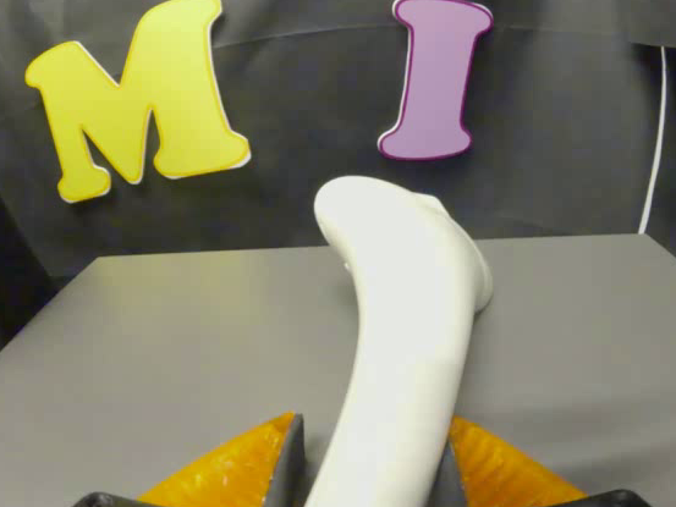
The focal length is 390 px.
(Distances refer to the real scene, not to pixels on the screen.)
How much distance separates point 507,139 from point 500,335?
0.483 meters

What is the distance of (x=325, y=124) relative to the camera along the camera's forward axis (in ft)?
1.795

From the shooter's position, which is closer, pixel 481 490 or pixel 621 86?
pixel 481 490

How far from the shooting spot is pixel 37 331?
23.1cm

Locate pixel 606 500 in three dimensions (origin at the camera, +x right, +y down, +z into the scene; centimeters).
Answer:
(6.4, 7.0, 5.9)

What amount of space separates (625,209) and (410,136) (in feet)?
1.295

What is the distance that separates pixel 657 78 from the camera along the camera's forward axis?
1.284 feet

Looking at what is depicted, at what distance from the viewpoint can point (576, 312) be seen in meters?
0.196

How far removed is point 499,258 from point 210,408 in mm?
217

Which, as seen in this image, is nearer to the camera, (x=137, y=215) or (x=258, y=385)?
(x=258, y=385)

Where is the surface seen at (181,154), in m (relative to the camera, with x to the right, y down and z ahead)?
(-0.233, -0.168, 0.534)

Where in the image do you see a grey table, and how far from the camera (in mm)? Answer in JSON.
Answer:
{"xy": [615, 367], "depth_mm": 150}

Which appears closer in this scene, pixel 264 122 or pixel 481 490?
pixel 481 490

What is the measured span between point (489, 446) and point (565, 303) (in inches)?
5.31

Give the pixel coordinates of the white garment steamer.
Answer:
(386, 392)

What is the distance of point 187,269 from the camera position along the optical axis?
0.283 meters

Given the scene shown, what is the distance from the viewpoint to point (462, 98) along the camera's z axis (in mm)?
540

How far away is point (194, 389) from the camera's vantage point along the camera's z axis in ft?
0.570

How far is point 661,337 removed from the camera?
0.158 m
